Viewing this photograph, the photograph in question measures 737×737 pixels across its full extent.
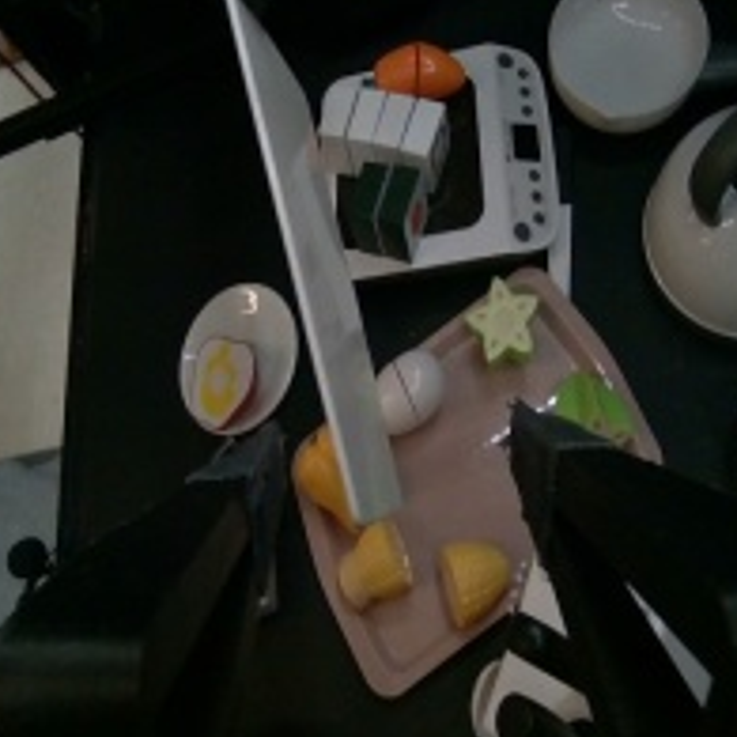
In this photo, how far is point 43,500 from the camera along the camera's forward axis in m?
0.657

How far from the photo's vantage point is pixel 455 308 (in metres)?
0.446

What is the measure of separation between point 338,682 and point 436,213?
0.838 feet

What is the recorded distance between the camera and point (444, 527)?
0.393m

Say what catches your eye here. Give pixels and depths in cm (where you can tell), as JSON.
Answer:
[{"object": "small plate", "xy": [255, 319], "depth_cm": 48.0}, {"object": "white bowl", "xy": [629, 43], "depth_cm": 46.5}, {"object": "long blade", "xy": [300, 232]}, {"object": "cutting board", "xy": [455, 459], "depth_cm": 40.6}]

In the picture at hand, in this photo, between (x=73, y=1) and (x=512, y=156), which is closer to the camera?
(x=512, y=156)

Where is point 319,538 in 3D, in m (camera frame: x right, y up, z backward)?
(-0.034, -0.087, -0.404)

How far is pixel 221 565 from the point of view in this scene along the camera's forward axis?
0.331 feet

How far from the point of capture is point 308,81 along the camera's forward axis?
0.557 m

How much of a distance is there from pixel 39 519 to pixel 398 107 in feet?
1.661

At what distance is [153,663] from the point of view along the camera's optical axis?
7.4 cm

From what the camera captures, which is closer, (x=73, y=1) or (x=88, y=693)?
(x=88, y=693)

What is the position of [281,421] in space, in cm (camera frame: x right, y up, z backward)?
(-6.6, -3.0, -45.0)

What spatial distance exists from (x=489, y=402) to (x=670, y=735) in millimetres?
316

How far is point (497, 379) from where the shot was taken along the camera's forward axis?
0.418 meters

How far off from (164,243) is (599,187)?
1.214ft

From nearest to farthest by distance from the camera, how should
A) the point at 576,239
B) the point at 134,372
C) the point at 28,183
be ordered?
the point at 576,239, the point at 134,372, the point at 28,183

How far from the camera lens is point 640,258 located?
1.388 feet
